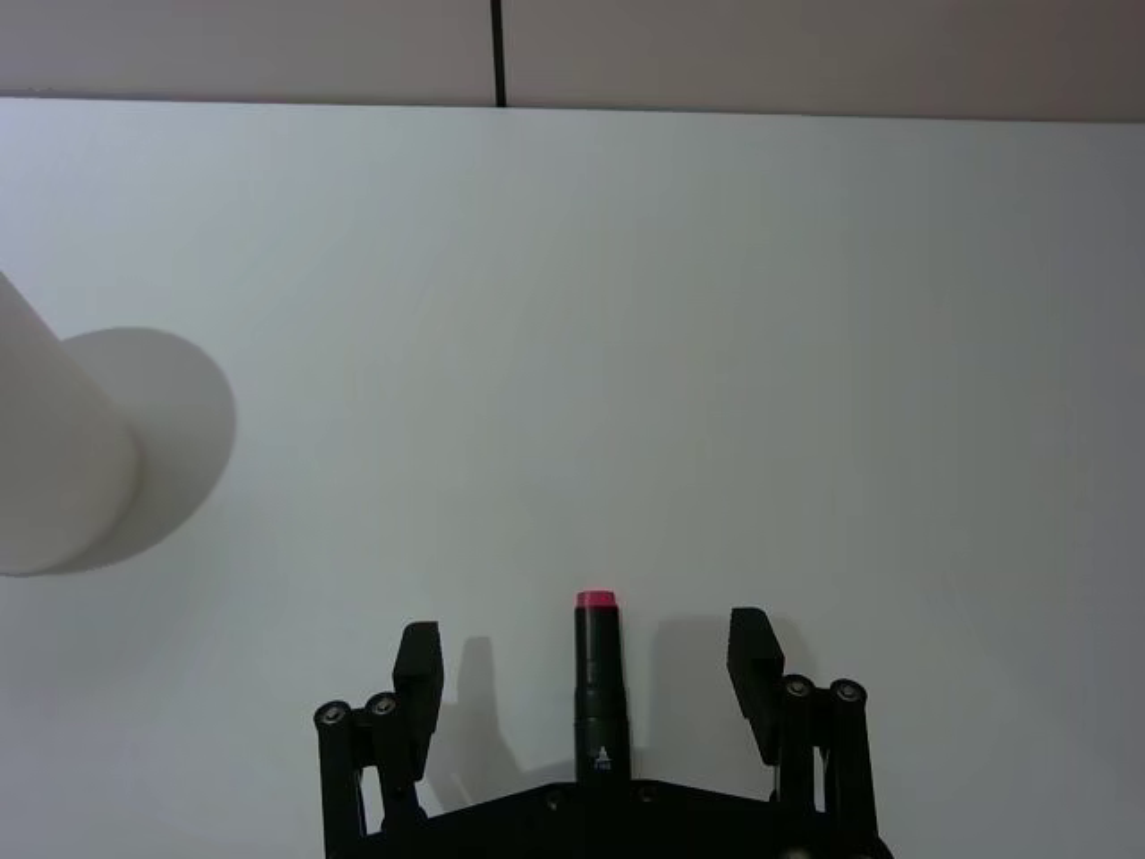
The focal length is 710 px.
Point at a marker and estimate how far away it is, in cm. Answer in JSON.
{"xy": [602, 705], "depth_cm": 20.3}
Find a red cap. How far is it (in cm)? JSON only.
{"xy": [591, 598], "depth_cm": 21.9}
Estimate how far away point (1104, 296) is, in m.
0.296
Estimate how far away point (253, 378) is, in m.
0.262
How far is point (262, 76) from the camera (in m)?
0.311
